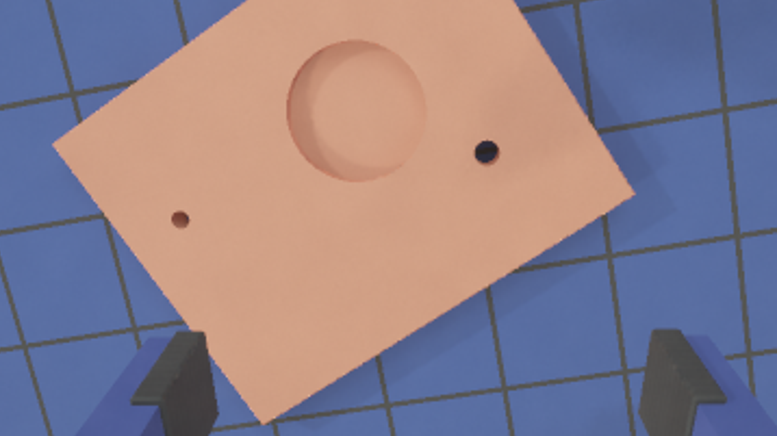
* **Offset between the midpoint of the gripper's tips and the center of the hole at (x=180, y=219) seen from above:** 8.1 cm
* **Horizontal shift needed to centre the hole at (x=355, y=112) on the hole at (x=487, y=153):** 4.0 cm
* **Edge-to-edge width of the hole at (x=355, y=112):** 4.1 cm
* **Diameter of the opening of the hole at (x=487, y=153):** 0.8 cm
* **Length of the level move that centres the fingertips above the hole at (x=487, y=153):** 4.6 cm
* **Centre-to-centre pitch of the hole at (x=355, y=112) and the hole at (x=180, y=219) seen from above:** 6.3 cm
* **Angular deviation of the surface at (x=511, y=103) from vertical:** 90 degrees
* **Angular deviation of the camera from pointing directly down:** 14 degrees
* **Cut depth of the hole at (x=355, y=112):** 0.4 cm
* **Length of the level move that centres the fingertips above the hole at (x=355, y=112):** 6.0 cm
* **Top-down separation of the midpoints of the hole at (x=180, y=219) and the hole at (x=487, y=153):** 9.5 cm
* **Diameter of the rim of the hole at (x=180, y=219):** 0.6 cm
